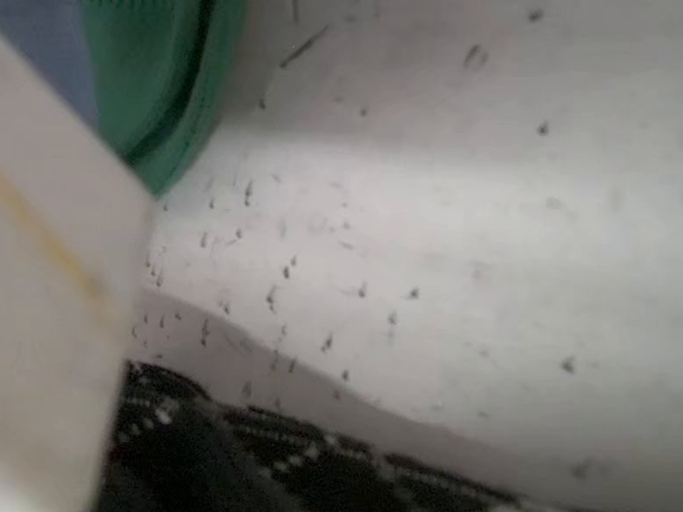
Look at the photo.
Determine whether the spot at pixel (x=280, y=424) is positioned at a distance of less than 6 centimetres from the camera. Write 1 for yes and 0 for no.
0
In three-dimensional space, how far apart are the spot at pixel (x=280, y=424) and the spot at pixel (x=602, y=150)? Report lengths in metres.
0.065 metres
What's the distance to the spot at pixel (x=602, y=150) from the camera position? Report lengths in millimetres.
98 millimetres
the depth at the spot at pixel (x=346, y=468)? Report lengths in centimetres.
10.0 centimetres
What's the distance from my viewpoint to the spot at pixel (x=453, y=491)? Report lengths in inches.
3.7 inches
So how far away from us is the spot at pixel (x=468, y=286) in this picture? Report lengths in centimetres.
10.3 centimetres
